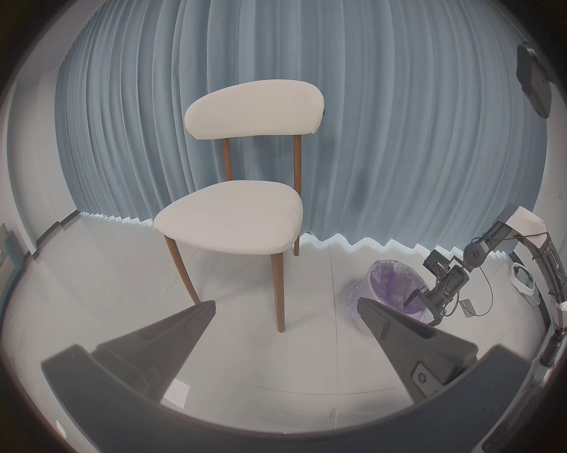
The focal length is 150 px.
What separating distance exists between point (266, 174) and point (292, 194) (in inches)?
13.98

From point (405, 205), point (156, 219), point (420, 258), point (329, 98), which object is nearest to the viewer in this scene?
point (156, 219)

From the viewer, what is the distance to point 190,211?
367 millimetres

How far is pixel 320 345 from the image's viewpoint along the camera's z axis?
1.505 feet

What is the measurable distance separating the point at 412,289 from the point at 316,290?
39.0cm

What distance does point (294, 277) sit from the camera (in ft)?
2.350

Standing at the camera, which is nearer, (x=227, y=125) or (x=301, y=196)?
(x=227, y=125)

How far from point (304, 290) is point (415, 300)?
17.38 inches

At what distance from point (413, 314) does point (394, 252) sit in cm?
64.0

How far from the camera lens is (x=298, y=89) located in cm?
34.7

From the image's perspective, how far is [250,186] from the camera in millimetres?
507

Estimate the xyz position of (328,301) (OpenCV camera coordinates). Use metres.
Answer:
(0.197, 0.323, 0.609)

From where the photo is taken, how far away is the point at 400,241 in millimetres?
868

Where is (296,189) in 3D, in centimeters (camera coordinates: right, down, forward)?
(5.4, -15.3, 60.8)

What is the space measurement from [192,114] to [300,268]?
31.80 inches

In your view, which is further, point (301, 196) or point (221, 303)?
point (301, 196)

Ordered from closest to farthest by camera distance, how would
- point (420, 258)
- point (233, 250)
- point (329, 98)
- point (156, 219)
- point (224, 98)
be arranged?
point (233, 250), point (156, 219), point (224, 98), point (329, 98), point (420, 258)

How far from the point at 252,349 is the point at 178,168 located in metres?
0.981

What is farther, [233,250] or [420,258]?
[420,258]

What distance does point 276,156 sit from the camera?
71.7 cm

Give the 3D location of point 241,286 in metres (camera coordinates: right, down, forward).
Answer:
(-0.196, 0.278, 0.668)

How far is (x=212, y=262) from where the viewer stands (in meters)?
0.780

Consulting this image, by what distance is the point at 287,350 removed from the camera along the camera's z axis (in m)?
0.446
